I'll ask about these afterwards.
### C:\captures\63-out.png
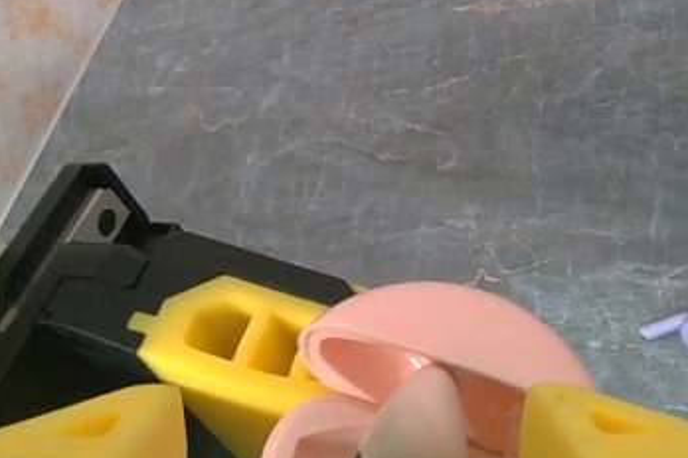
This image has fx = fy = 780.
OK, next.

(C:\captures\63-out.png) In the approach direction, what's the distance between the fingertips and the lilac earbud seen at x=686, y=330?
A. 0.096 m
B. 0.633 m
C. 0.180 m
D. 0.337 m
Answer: C. 0.180 m
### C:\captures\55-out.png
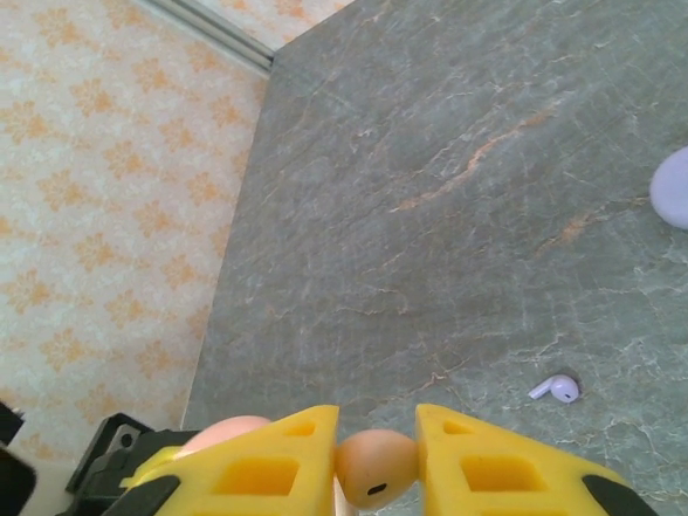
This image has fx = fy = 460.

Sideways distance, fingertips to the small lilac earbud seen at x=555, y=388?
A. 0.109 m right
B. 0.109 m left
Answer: A. 0.109 m right
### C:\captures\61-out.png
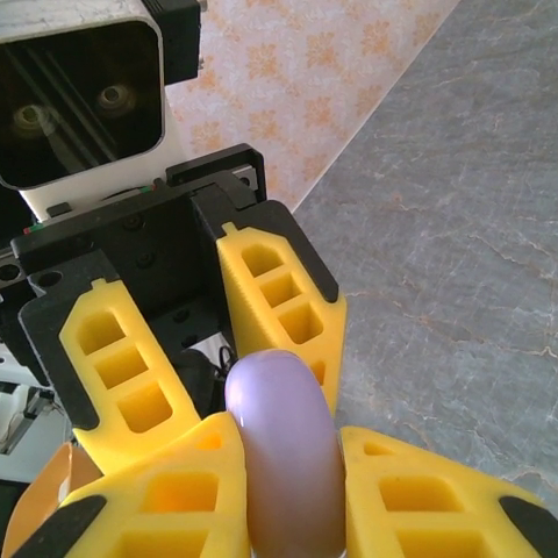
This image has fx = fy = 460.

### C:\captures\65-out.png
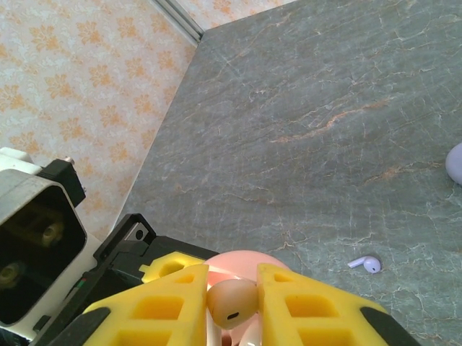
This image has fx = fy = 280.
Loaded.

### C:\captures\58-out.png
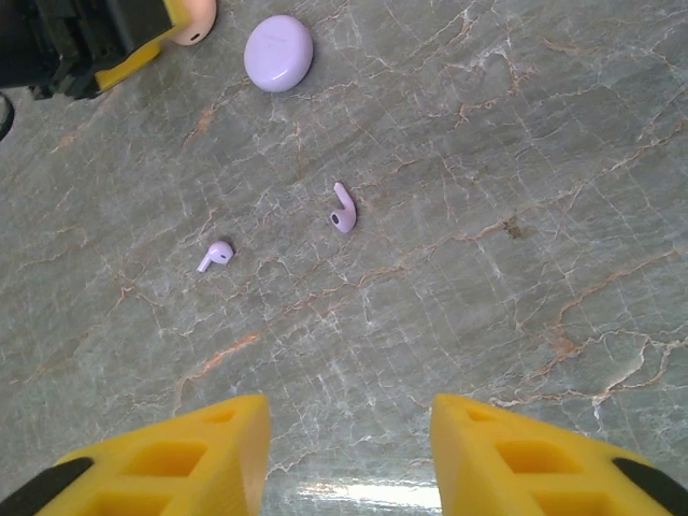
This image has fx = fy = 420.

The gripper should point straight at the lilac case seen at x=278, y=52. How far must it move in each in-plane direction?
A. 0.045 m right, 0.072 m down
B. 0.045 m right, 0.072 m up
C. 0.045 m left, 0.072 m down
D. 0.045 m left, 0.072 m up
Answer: D. 0.045 m left, 0.072 m up
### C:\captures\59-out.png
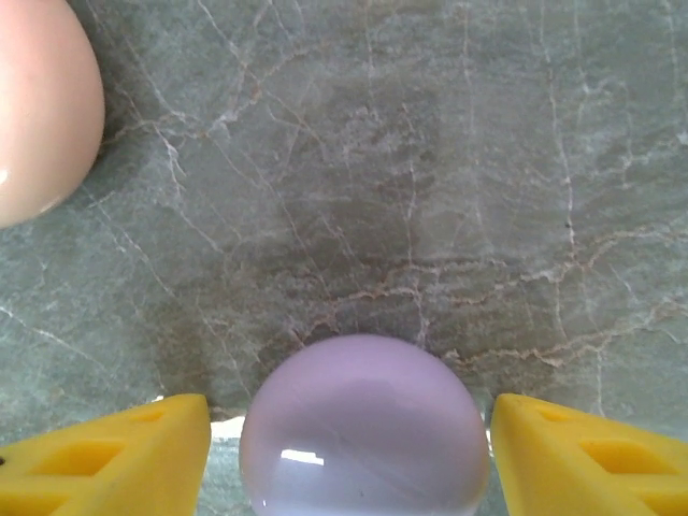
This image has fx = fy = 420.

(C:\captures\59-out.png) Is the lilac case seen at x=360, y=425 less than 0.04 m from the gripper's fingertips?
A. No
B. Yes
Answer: B. Yes
